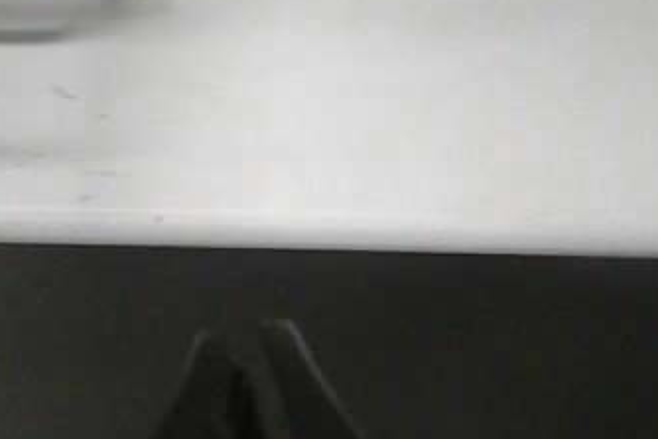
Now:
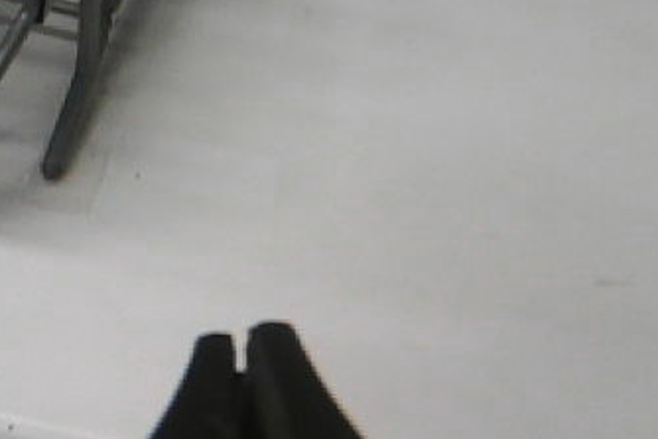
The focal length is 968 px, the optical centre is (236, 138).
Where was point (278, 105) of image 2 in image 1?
out of view
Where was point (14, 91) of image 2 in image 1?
out of view
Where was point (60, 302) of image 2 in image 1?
[167, 100]
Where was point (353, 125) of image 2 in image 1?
out of view
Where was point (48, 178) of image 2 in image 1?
out of view
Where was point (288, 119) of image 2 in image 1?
out of view
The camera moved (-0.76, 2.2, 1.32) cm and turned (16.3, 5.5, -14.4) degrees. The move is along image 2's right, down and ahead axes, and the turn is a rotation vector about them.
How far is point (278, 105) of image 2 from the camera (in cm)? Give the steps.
Match in image 1: out of view, so can't triangulate
Depth ~ 46.4 cm
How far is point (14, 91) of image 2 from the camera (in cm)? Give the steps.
Match in image 1: out of view, so can't triangulate
Depth ~ 45.0 cm
